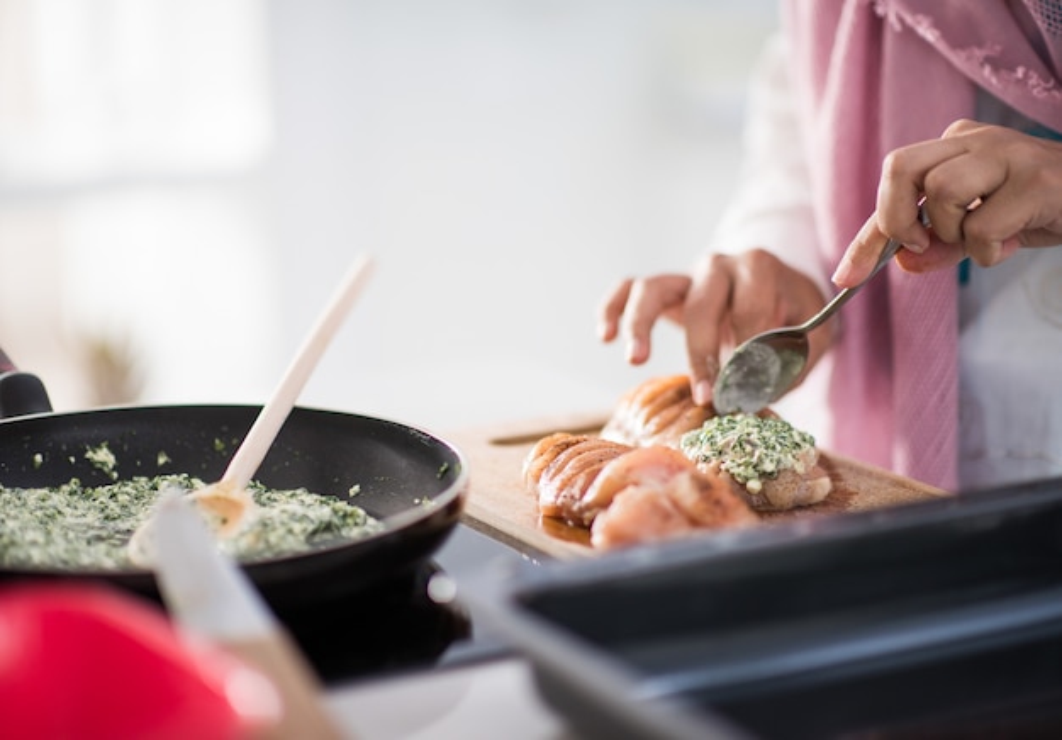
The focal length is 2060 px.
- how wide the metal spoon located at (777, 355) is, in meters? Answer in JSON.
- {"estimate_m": 0.04}
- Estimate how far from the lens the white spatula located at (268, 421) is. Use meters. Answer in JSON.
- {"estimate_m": 1.22}
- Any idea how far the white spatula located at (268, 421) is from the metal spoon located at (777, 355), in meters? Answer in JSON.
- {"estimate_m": 0.41}
